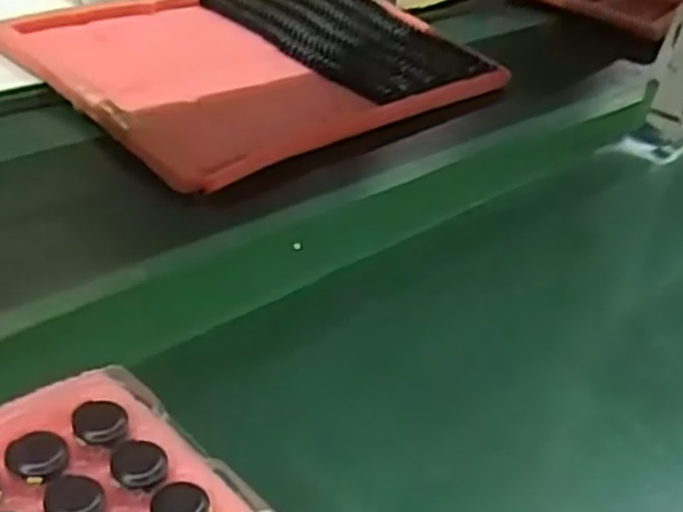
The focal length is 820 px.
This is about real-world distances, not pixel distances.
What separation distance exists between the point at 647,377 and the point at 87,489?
0.407 meters

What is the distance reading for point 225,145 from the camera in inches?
30.74

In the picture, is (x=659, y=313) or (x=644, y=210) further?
(x=644, y=210)

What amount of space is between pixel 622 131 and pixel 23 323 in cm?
66.8

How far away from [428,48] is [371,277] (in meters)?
0.479

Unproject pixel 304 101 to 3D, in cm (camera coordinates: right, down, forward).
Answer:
(-4.0, -16.5, 88.0)

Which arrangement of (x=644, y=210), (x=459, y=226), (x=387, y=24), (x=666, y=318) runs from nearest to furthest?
1. (x=666, y=318)
2. (x=459, y=226)
3. (x=644, y=210)
4. (x=387, y=24)

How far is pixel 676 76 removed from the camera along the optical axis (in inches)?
35.85

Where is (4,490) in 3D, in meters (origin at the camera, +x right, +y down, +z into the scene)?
(-0.168, 0.116, 0.398)

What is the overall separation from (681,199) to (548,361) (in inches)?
13.49

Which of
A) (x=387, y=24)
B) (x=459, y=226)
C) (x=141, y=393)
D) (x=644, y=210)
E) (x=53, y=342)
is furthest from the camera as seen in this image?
(x=387, y=24)

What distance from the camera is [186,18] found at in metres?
1.007

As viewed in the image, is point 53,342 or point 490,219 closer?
point 53,342

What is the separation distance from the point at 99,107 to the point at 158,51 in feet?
0.615

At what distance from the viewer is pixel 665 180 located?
34.99 inches

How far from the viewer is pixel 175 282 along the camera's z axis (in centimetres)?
64.0

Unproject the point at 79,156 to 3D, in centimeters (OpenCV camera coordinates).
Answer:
(-24.9, -9.4, 77.2)

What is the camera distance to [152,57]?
92.3 centimetres

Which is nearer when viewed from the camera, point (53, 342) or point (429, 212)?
point (53, 342)

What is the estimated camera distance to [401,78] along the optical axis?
0.942 metres

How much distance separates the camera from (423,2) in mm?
1320

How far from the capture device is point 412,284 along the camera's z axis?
2.174 ft

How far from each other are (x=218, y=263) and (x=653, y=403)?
1.115 ft
